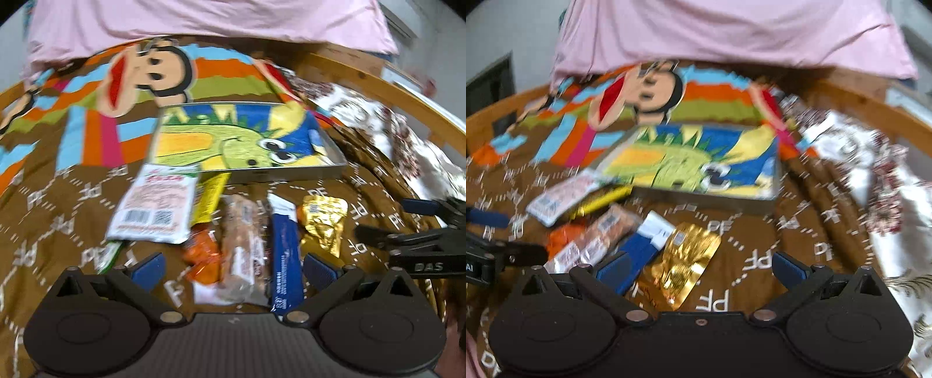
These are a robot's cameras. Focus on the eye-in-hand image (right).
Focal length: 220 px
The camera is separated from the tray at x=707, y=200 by thirty-two centimetres.
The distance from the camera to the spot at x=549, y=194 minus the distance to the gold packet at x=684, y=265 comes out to seven centimetres.
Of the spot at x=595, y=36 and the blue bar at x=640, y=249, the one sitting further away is the spot at x=595, y=36.
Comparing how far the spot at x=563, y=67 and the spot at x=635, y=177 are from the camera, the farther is the spot at x=563, y=67.
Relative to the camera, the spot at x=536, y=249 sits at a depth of thirteen centimetres.
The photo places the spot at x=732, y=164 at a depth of forty-three centimetres.
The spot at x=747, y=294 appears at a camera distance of twenty-one centimetres.
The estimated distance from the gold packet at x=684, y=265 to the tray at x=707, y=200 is twelve centimetres.
